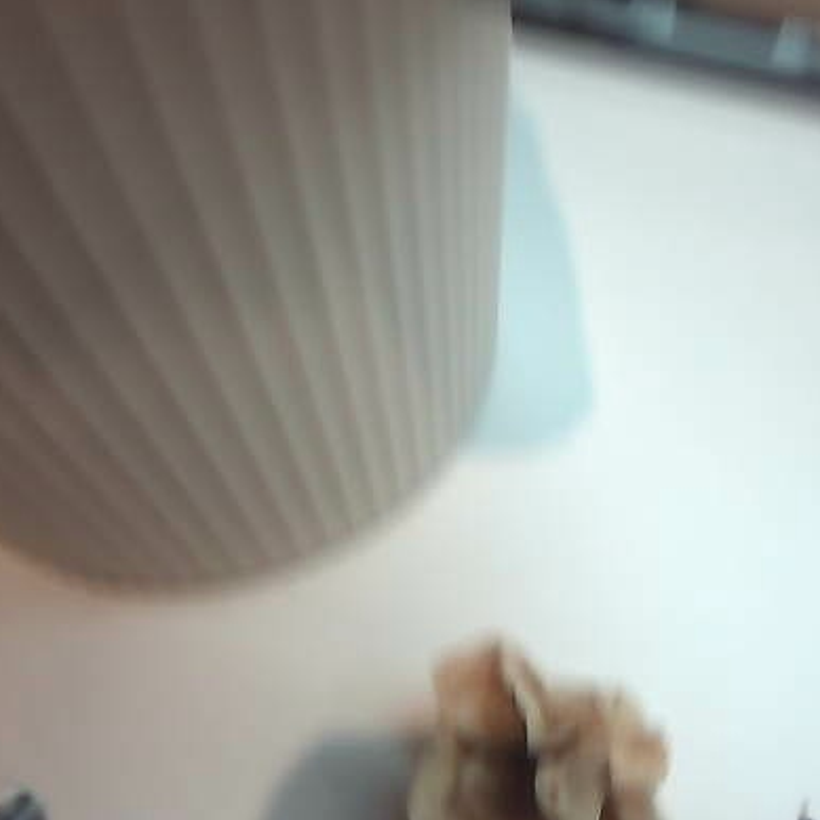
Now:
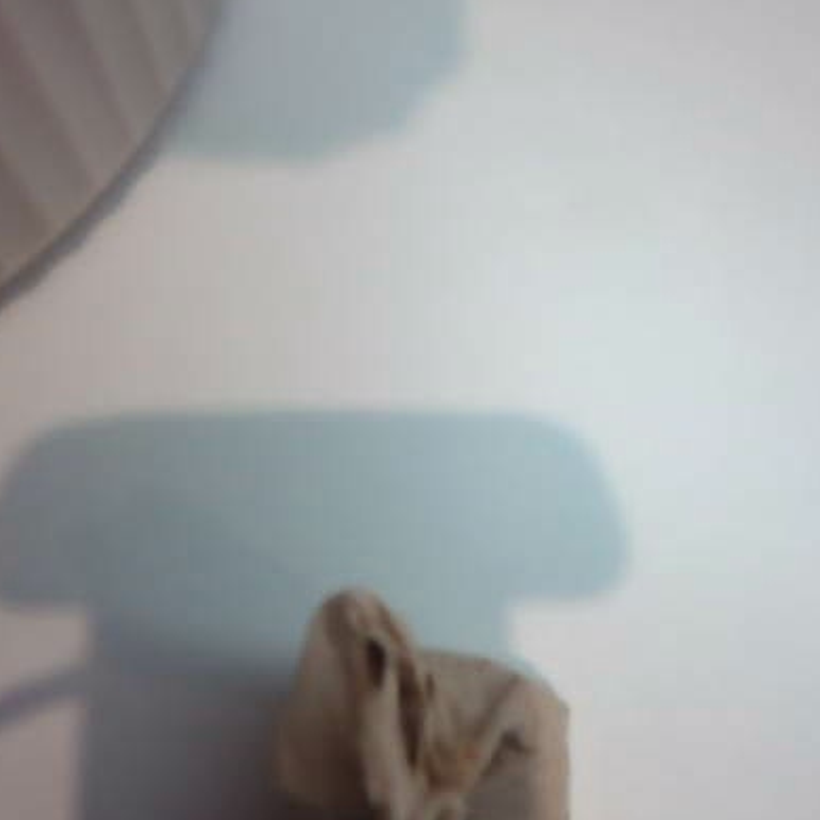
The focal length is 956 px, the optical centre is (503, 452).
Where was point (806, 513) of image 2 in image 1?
[761, 610]
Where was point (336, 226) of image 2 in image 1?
[537, 480]
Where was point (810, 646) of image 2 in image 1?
[763, 670]
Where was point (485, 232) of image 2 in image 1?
[606, 483]
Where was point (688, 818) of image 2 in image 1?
[705, 744]
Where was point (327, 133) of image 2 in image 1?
[532, 439]
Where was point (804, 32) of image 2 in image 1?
[759, 388]
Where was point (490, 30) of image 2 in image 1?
[606, 391]
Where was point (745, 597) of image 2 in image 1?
[731, 648]
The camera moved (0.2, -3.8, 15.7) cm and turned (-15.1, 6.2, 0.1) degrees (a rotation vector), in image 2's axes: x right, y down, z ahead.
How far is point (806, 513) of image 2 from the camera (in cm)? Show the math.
Match in image 1: (761, 610)
Lens distortion: small
Corrected for the turn = (761, 610) rotated by (15.1, -6.2, -0.1) degrees = (651, 355)
Parallax in y = 355 - 513 = -158 px
Pixels from centre = 355 - 452 = -97 px
Depth = (focal length * move down - pixels from centre * move ahead) / parallax = (956 * (-3.8) - (-97) * 15.7) / (-158) = (-3632.8 - (-1522.9)) / (-158) = -2109.9 / (-158) = 13.4 cm
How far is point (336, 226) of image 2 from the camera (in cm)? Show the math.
Match in image 1: (537, 480)
Lens distortion: small
Corrected for the turn = (537, 480) rotated by (15.1, -6.2, -0.1) degrees = (432, 223)
Parallax in x = 432 - 336 = 96 px
Pixels from centre = 432 - 503 = -71 px
Depth = (focal length * move right - pixels from centre * move ahead) / parallax = (956 * 0.2 - (-71) * 15.7) / 96 = (191.2 - (-1114.7)) / 96 = 1305.9 / 96 = 13.6 cm
